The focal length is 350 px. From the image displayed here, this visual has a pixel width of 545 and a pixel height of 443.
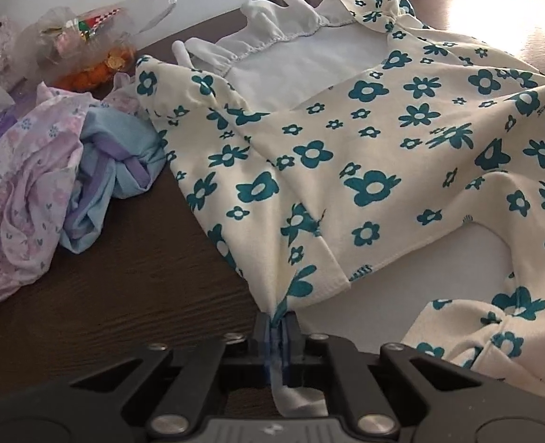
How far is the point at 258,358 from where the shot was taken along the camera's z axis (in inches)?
3.94

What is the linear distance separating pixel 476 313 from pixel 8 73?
2.415 ft

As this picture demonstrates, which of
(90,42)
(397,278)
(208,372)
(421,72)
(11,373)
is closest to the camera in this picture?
(208,372)

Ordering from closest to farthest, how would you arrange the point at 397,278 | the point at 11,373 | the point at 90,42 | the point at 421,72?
the point at 397,278 → the point at 11,373 → the point at 421,72 → the point at 90,42

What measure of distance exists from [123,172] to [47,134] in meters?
0.073

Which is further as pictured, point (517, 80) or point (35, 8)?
point (35, 8)

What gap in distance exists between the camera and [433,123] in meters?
0.217

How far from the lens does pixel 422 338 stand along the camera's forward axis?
138mm

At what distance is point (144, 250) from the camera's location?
23.5 centimetres

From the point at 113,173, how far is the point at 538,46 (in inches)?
17.62

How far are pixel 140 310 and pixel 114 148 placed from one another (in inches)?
5.70

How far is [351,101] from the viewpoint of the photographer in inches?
10.27

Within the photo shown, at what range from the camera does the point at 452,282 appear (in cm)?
15.7

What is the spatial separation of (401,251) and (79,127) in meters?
0.250

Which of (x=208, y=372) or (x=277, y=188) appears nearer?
(x=208, y=372)

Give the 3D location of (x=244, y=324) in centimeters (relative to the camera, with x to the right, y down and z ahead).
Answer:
(-1.4, 5.3, 17.5)

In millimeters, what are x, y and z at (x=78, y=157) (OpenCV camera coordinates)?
(-157, -53, 251)

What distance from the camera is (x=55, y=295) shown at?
237mm

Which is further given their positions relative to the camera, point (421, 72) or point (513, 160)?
point (421, 72)

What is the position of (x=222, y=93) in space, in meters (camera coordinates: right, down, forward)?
(-0.042, -0.109, 0.282)

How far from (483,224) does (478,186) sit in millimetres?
23

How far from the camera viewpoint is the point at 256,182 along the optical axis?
22.7 cm

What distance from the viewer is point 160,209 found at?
0.256 meters
